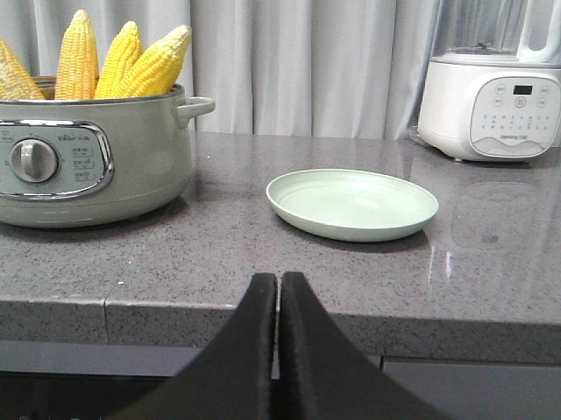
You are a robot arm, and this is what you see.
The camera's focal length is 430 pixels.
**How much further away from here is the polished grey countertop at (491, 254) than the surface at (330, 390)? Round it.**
I'd say 37 centimetres.

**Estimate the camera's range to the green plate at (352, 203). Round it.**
53 centimetres.

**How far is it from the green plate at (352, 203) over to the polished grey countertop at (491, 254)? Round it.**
Estimated: 16 centimetres.

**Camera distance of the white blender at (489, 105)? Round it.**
About 69 centimetres from the camera.

